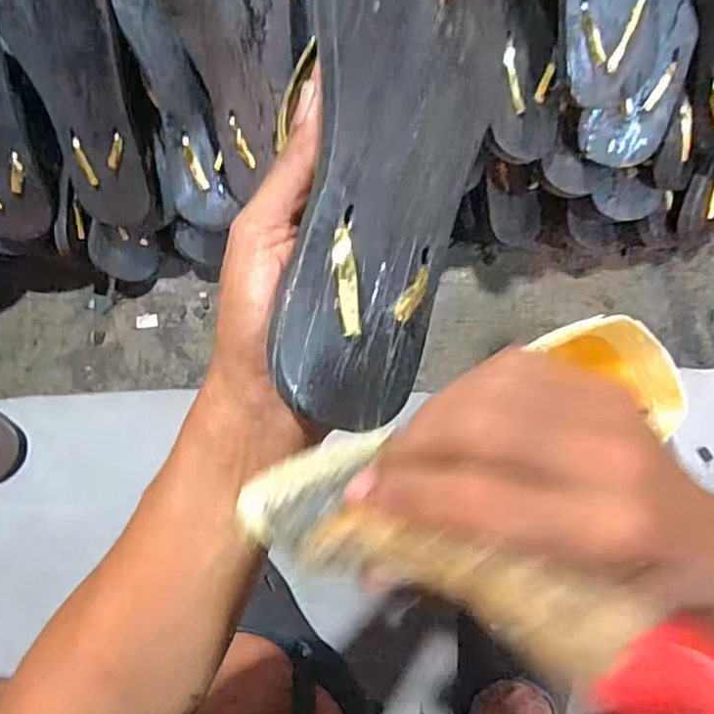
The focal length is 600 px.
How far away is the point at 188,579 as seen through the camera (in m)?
0.250

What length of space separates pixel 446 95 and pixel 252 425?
162 millimetres

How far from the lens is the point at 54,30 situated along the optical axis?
0.508 meters

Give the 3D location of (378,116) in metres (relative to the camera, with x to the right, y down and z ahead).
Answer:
(0.006, -0.092, 0.255)

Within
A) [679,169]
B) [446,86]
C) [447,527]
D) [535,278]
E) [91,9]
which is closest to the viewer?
[447,527]

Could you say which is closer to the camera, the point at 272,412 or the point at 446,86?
the point at 272,412

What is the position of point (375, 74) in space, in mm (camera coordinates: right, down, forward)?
(5, -107, 254)

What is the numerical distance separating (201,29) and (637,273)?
0.441 metres

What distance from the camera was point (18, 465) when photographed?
2.028 ft

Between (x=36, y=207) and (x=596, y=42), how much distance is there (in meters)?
0.485

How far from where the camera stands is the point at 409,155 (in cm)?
26.3

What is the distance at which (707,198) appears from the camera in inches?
22.97

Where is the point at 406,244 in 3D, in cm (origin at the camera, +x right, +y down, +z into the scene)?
(1.9, -4.4, 25.9)

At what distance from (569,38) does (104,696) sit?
504mm

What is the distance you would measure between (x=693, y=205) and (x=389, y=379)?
458 millimetres

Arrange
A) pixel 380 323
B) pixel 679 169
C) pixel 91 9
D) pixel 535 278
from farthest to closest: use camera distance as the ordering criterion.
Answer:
pixel 535 278, pixel 679 169, pixel 91 9, pixel 380 323

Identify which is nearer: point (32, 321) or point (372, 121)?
point (372, 121)

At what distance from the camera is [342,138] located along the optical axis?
24.3 centimetres

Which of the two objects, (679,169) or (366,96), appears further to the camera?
(679,169)

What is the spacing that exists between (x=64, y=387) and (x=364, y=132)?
0.522 meters

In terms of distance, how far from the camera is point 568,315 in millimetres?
624

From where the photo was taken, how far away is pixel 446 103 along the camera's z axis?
0.277 m

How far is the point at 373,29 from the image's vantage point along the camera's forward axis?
252mm
